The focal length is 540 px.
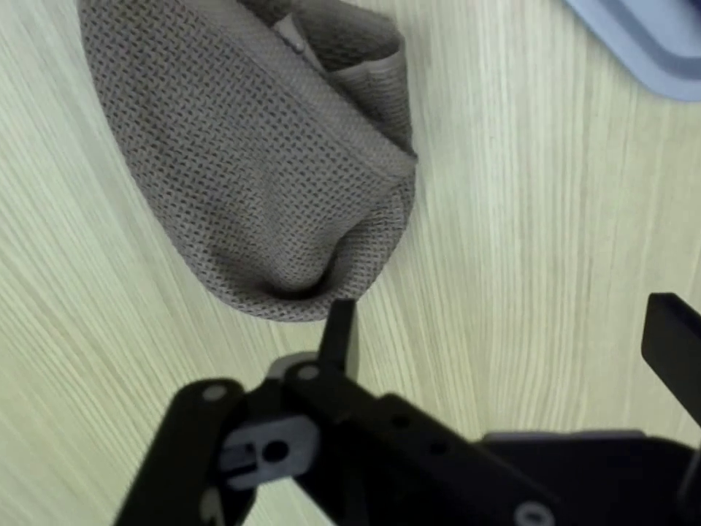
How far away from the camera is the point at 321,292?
32.2cm

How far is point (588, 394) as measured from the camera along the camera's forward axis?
1.396 ft

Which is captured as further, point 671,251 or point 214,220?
point 671,251

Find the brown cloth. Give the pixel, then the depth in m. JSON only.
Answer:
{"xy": [258, 147], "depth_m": 0.268}

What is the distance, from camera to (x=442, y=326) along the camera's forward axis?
391 millimetres

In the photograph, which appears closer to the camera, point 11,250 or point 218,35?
point 218,35

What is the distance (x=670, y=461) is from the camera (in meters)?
0.087

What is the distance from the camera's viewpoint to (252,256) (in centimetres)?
31.0

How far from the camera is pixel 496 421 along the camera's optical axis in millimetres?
448

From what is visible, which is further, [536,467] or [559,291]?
[559,291]

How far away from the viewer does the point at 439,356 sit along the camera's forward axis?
40.9cm

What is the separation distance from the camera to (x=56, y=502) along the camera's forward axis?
53.5 cm

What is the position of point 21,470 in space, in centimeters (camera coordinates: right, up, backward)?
(-29.3, -18.6, -51.0)

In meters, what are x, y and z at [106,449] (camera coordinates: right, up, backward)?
(-0.210, -0.162, -0.487)

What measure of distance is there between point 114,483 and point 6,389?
0.133 m

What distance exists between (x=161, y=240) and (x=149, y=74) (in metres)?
0.129

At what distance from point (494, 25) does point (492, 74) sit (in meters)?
0.025

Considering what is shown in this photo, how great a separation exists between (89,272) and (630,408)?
1.416ft
